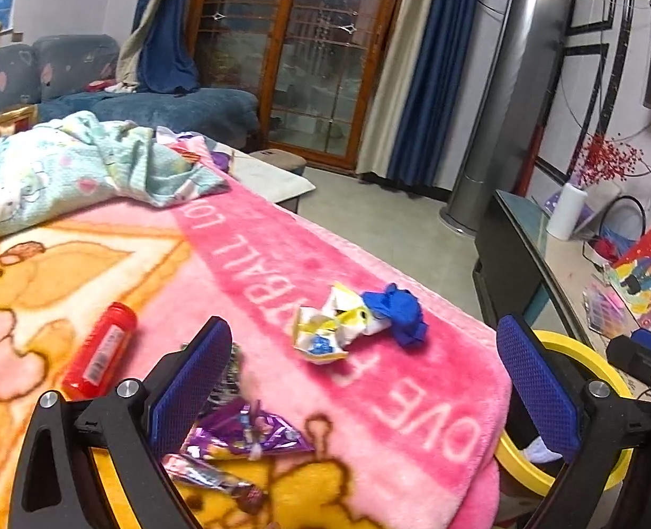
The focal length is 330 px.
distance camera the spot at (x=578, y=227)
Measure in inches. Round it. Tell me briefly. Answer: The estimated depth of the spot at (x=578, y=227) from the camera is 39 in.
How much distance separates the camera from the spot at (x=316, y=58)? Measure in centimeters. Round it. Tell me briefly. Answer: The spot at (x=316, y=58) sits 215 cm from the camera.
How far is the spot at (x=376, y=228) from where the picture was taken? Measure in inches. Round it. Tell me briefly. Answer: The camera is separated from the spot at (x=376, y=228) by 69 in.
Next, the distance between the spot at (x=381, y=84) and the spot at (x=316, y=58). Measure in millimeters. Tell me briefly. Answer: From the spot at (x=381, y=84) to the spot at (x=316, y=58) it is 712 mm.
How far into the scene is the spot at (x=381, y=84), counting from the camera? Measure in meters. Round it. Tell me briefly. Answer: The camera is separated from the spot at (x=381, y=84) by 1.81 m.
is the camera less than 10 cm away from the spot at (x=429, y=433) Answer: no
